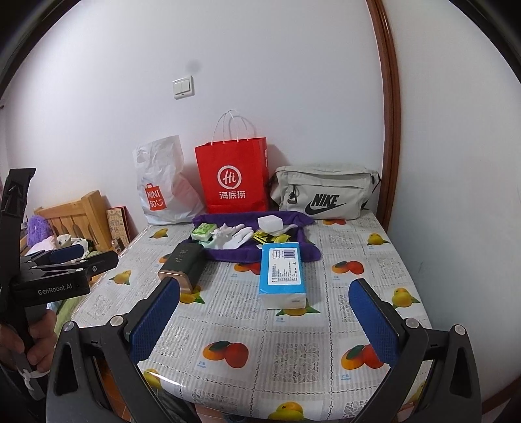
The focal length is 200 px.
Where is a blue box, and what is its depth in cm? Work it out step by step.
Position in the image: (281, 282)
Opposite edges: (259, 276), (302, 275)
Size in the image = √((302 - 259)² + (276 - 275)²) = 43 px
True size ≈ 8.6 cm
Distance from the camera = focal length × true size / size in the image = 200 × 8.6 / 43 = 40.0 cm
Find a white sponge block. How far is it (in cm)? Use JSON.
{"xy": [270, 224], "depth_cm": 54.2}
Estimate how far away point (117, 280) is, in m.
0.454
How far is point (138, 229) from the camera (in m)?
0.963
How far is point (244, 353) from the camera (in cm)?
29.8
